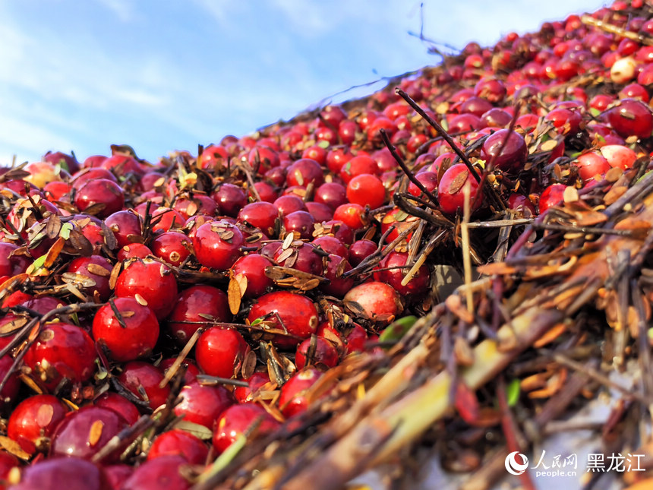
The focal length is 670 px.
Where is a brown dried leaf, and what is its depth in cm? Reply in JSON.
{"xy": [234, 296], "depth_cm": 17.5}
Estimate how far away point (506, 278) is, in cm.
13.2
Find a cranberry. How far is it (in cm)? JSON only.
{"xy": [86, 432], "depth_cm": 13.5}
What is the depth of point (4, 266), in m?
0.175
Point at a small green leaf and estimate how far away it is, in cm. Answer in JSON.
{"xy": [397, 329], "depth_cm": 13.9}
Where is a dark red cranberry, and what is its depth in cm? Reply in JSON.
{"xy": [63, 475], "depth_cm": 11.3}
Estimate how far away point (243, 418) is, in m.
0.137
